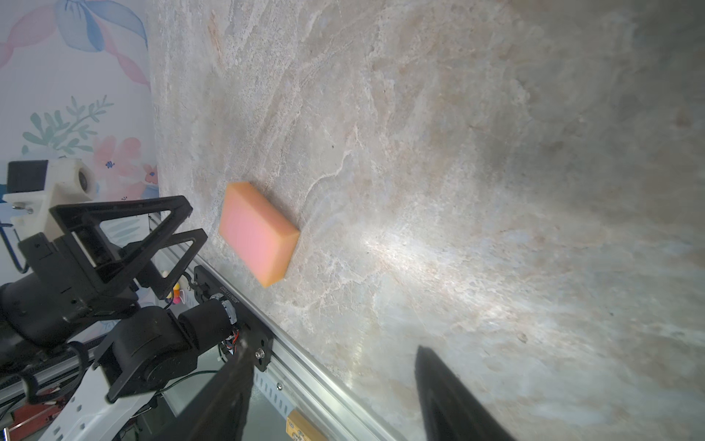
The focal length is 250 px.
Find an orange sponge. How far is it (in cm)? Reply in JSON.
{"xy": [255, 230], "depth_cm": 26.8}
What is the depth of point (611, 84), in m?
0.122
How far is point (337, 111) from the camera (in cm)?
21.6
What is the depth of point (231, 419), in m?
0.077
